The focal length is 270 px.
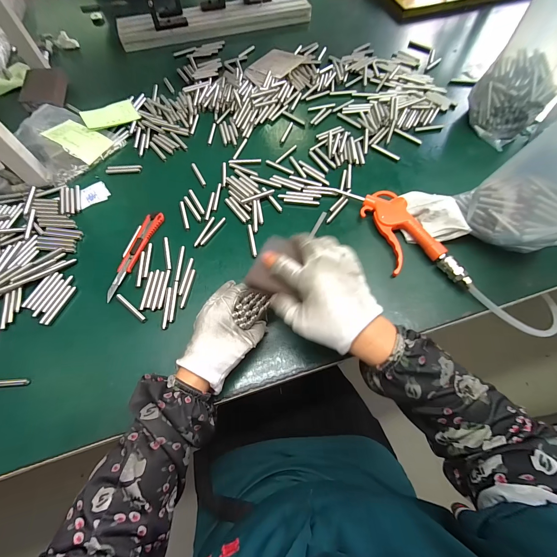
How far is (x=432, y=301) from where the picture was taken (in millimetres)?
374

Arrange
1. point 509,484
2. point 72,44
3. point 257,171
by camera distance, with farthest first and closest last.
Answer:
point 72,44 → point 257,171 → point 509,484

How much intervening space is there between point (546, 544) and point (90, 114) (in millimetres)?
814

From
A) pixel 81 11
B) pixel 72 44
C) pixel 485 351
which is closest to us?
pixel 72 44

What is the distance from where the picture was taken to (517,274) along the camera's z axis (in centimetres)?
39.9

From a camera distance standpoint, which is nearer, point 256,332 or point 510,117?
point 256,332

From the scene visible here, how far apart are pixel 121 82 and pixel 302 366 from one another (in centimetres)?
113.6

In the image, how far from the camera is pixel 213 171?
1.585ft

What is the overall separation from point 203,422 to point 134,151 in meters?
0.50

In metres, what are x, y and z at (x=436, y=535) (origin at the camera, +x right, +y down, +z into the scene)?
(0.122, 0.198, 0.209)

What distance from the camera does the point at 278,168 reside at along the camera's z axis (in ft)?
1.60

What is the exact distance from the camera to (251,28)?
0.71 metres

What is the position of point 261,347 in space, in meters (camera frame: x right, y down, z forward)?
(-0.022, 0.089, 0.351)

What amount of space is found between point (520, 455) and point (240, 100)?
26.61 inches

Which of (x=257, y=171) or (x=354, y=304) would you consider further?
(x=257, y=171)

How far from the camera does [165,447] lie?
254mm

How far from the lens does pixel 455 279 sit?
0.37 metres

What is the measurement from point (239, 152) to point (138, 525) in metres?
0.53

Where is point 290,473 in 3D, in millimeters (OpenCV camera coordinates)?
(17, 283, 393)

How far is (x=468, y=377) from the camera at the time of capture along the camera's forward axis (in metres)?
0.26

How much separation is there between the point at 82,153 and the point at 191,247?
0.29m

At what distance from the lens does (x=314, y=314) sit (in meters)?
0.26

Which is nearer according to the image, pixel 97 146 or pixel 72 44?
pixel 97 146
